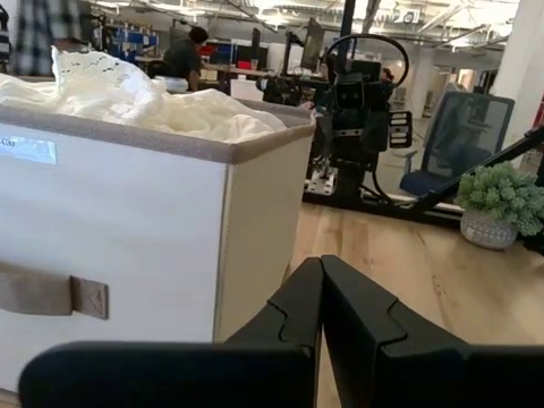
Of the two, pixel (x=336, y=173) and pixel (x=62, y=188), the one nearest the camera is pixel (x=62, y=188).
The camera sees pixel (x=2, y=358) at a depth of 27.4 centimetres.
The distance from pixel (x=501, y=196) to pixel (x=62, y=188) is 64.8 centimetres.
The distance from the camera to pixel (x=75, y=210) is 22.2 centimetres.
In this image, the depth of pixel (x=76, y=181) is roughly 21.5 centimetres.
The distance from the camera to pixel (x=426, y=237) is 64.5 centimetres.
